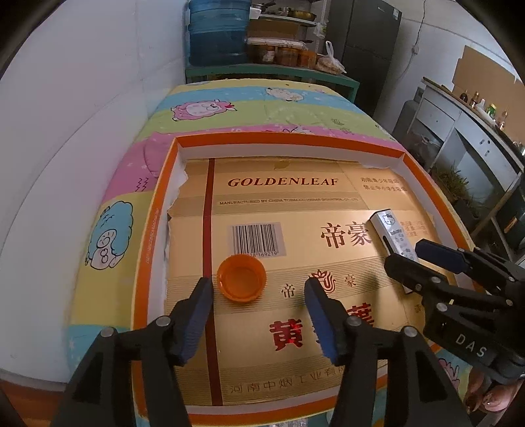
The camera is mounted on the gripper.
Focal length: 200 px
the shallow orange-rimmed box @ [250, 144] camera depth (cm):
20.0
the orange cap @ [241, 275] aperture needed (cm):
2.9
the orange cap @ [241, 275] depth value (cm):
12.2
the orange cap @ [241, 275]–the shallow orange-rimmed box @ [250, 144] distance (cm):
14.1
